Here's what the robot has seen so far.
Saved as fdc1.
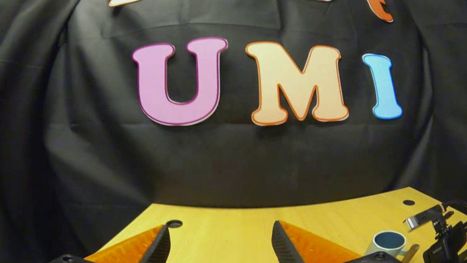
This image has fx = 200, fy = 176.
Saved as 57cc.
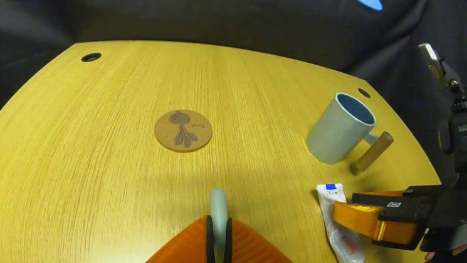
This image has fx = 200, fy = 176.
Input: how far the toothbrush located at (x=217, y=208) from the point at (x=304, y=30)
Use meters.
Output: They're about 0.606 meters apart.
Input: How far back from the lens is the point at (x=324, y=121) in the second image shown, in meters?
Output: Its depth is about 0.264 meters.
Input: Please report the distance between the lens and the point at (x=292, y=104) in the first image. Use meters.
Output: 0.599 meters or so.
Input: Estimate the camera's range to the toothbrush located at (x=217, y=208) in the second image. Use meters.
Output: 0.142 meters, roughly.
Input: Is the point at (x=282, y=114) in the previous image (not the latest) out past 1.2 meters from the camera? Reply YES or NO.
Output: NO
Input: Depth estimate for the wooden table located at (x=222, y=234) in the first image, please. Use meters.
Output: Looks like 0.448 meters.
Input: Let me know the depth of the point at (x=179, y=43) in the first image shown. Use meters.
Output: Estimated at 0.570 meters.
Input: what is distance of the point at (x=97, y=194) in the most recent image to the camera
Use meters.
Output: Approximately 0.173 meters.
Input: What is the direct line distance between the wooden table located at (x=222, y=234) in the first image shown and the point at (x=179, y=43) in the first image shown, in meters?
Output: Close to 0.647 meters.
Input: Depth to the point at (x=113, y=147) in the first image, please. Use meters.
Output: Looks like 0.585 meters.
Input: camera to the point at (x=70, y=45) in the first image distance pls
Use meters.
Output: 0.539 meters or so.
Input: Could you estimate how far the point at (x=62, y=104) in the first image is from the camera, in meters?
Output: Close to 0.531 meters.
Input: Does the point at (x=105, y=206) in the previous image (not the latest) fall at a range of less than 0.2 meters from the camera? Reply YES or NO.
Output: NO
